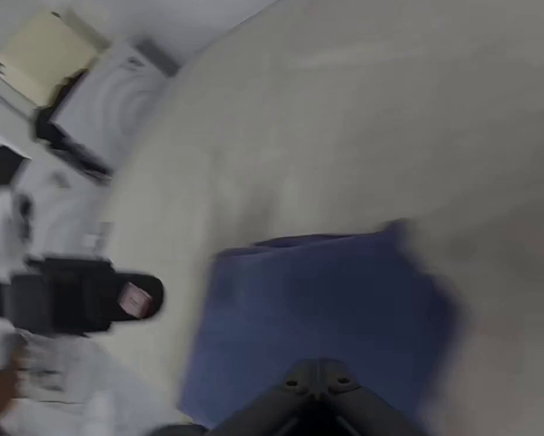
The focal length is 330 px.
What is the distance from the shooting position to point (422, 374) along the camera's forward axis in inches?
6.29

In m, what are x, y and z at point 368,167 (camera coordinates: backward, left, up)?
(-0.266, -0.079, 0.042)

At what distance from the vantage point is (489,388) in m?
0.131

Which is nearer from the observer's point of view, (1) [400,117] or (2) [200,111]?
(1) [400,117]

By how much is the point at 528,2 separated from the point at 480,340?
0.913 ft

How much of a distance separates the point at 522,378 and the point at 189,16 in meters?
1.693

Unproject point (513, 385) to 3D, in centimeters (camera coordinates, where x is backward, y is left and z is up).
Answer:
(-12.2, -11.7, -8.5)

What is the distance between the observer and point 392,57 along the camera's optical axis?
0.299 metres

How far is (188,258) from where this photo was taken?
48.4cm

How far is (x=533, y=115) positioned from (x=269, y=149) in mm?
305

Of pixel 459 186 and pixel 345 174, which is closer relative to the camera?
pixel 459 186

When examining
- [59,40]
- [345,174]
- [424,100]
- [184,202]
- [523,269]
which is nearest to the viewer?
[523,269]

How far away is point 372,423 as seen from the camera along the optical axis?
0.067 meters

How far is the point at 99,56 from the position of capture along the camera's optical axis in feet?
4.711

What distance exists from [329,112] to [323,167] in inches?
2.92

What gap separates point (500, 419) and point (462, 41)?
0.288m

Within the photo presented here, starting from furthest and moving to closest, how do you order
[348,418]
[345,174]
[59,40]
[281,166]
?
[59,40] > [281,166] > [345,174] > [348,418]

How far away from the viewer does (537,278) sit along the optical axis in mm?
132

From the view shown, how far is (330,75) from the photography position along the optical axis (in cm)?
37.8

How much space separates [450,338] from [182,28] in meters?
1.711

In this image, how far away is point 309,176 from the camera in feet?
1.067

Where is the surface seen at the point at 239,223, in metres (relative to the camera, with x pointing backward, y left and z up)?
(-0.398, 0.038, -0.006)

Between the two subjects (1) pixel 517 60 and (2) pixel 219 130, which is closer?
(1) pixel 517 60
